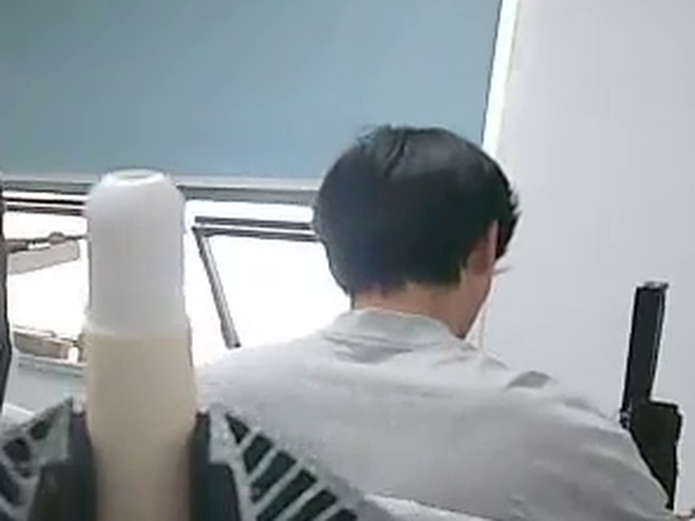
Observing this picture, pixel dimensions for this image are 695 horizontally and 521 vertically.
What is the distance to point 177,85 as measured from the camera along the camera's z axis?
252.7 centimetres

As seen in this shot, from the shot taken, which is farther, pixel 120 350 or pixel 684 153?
pixel 684 153

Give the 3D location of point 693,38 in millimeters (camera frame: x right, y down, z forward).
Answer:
(594, -384, 1905)

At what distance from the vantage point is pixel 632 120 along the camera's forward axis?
193.1 cm

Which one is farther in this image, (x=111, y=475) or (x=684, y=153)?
(x=684, y=153)

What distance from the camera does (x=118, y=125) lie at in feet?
8.552

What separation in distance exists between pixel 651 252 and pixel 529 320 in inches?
9.58

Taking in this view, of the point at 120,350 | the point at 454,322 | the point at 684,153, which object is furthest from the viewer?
the point at 684,153

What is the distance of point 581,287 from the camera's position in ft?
6.313

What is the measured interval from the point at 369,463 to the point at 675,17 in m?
1.388

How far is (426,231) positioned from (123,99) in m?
1.839

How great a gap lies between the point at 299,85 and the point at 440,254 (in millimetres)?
1474

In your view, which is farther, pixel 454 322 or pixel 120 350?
pixel 454 322

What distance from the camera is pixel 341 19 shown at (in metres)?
2.311

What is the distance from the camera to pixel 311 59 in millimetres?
2334

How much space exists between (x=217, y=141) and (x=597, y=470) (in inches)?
69.41

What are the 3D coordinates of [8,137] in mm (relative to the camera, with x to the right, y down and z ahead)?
(-924, -337, 2816)

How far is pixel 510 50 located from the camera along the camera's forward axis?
207.6cm

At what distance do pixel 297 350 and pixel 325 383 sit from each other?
63 mm

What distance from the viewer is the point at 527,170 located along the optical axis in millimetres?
2018

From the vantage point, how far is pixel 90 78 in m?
2.686

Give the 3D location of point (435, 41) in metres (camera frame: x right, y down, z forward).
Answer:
(0.177, -0.447, 2.181)

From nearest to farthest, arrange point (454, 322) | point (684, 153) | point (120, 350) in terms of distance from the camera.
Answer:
point (120, 350), point (454, 322), point (684, 153)
